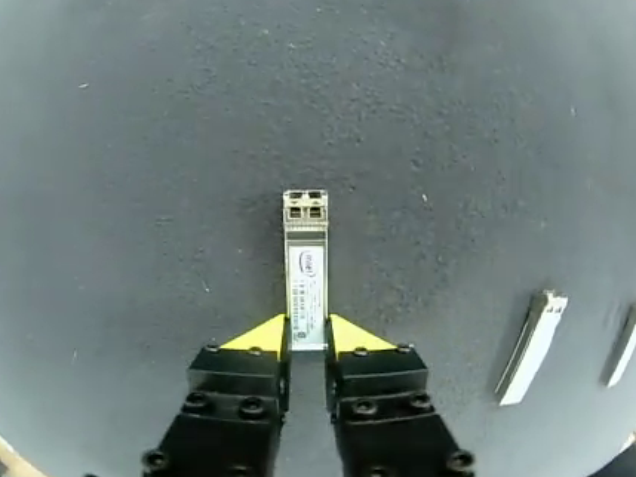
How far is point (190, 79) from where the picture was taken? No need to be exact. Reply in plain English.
That's 96 millimetres.
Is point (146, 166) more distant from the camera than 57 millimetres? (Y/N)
Y
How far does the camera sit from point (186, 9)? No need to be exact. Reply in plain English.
Depth: 91 millimetres.
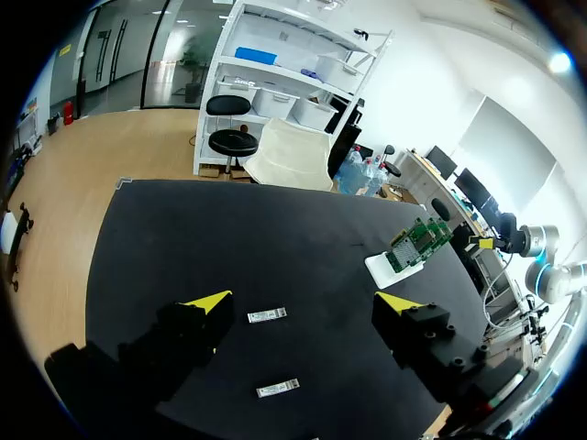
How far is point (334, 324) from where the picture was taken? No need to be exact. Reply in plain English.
That's 281 millimetres.
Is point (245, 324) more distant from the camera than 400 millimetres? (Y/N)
N
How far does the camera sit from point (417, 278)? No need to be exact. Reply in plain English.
Depth: 451 millimetres.
